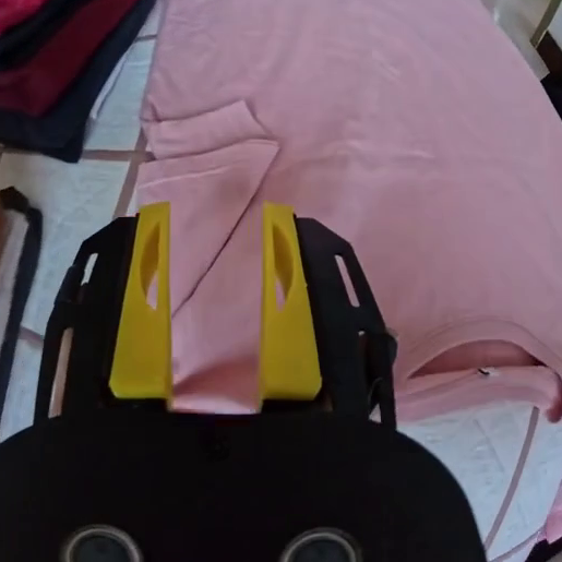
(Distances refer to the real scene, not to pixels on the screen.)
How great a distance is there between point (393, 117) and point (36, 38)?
438 millimetres

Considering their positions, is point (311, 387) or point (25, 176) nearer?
point (311, 387)

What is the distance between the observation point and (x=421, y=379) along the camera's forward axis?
28.4 centimetres

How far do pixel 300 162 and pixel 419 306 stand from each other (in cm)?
19.3

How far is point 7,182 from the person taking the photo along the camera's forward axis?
30.7 cm

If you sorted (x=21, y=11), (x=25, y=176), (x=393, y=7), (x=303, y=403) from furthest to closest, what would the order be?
(x=393, y=7)
(x=25, y=176)
(x=21, y=11)
(x=303, y=403)

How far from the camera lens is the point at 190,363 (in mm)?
278

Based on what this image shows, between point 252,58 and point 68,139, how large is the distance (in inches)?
10.98

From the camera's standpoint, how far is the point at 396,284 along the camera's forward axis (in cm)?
30.1

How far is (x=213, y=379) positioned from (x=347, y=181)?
9.34 inches

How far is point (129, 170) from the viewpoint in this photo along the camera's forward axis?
0.32 metres

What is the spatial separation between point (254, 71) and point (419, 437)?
459 mm

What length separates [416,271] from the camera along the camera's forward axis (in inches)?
11.98

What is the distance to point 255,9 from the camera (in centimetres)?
37.4

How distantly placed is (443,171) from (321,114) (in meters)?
0.16

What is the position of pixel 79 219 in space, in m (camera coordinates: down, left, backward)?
(-0.065, 0.237, -0.305)

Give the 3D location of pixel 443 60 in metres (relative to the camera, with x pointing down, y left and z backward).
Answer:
(-0.301, -0.268, -0.360)

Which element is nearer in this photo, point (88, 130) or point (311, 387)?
point (311, 387)

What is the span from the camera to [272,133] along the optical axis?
327mm

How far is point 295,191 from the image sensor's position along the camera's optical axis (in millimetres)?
314

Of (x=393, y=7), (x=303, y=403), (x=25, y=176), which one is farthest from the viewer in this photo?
(x=393, y=7)

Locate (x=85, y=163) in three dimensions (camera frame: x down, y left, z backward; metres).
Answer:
(-0.146, 0.249, -0.319)
